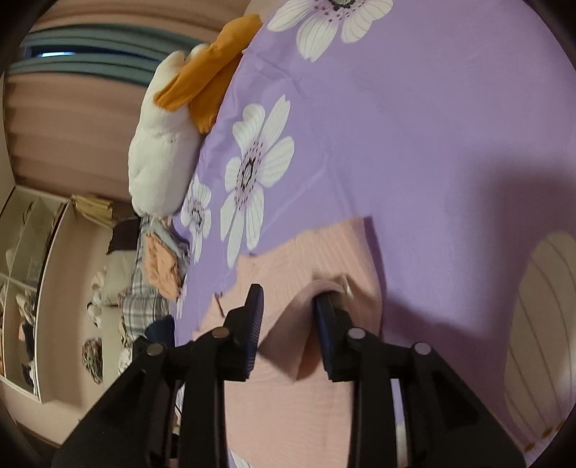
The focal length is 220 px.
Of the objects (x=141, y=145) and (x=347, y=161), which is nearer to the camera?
(x=347, y=161)

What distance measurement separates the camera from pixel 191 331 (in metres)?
0.505

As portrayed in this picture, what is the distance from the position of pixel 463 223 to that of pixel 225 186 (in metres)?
0.409

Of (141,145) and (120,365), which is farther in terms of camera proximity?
(120,365)

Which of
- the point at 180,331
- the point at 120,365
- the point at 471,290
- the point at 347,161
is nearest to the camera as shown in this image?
the point at 471,290

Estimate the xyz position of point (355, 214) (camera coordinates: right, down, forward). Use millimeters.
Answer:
(44, -14, 141)

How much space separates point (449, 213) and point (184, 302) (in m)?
0.724

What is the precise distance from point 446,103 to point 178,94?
42.0 cm

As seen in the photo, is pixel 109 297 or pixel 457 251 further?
pixel 109 297

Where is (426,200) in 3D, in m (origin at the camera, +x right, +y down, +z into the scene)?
(0.072, -0.019, 0.100)

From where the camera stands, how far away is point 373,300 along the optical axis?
0.112 m

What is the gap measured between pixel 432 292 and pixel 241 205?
0.952ft

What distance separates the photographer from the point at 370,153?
138mm

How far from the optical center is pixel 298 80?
253mm

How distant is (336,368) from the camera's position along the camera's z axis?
6.7 centimetres

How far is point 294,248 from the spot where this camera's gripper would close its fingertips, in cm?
6.0

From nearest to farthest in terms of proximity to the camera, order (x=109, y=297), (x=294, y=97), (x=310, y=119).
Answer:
(x=310, y=119) → (x=294, y=97) → (x=109, y=297)

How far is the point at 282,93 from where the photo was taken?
28.6 cm

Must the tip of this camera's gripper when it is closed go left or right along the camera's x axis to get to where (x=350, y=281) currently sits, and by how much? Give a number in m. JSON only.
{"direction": "right", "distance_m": 0.035}

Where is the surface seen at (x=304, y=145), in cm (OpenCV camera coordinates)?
(1.5, -9.2, 21.2)

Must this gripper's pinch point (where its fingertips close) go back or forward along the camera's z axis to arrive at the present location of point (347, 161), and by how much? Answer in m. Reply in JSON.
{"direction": "forward", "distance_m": 0.027}

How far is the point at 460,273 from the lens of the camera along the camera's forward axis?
79mm

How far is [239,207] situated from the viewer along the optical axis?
0.333 m

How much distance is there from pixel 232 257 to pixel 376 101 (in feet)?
0.892

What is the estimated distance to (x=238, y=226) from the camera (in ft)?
1.052

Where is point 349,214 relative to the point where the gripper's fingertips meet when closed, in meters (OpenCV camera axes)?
(0.040, -0.051, 0.018)

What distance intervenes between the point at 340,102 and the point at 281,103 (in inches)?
5.59
